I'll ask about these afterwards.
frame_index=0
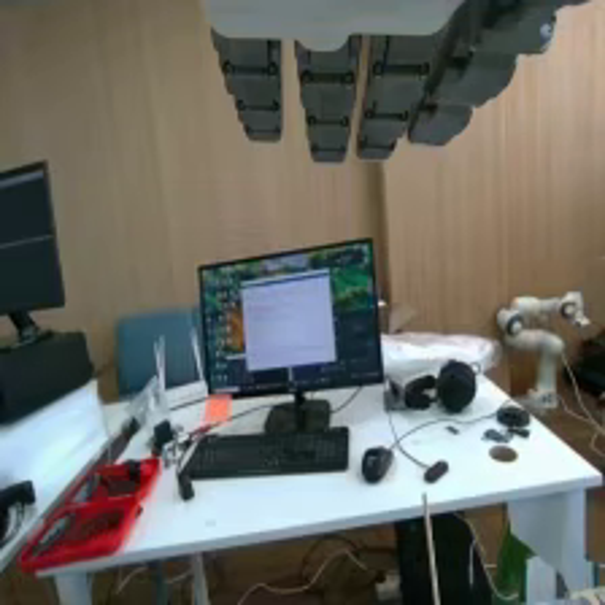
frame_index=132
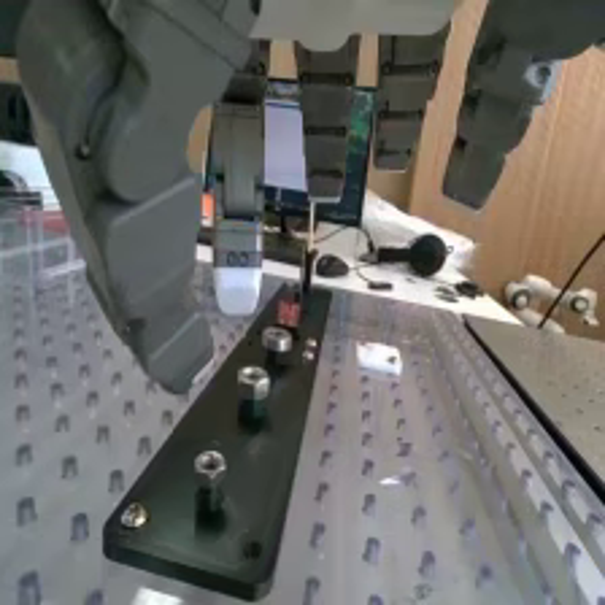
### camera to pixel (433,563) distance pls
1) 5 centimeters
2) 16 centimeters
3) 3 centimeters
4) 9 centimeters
2)

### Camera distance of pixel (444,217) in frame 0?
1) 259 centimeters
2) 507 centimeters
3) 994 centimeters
1)

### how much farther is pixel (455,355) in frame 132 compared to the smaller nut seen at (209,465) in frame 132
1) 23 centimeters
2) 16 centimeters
1)

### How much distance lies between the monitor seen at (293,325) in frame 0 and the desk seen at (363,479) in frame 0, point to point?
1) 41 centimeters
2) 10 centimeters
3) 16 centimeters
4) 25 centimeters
1)

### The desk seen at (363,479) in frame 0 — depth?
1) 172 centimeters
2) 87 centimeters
2)

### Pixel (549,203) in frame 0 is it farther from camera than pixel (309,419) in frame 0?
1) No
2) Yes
2)

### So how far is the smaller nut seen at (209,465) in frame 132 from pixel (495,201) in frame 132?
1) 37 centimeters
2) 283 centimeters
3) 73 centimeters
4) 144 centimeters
2)

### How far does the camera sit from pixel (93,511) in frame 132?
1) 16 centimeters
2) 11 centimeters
1)

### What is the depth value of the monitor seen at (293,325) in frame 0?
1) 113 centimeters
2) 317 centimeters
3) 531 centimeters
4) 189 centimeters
1)

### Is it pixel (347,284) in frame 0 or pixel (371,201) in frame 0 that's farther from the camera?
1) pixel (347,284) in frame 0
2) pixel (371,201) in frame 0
2)

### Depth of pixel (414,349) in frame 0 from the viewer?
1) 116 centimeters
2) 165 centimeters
1)

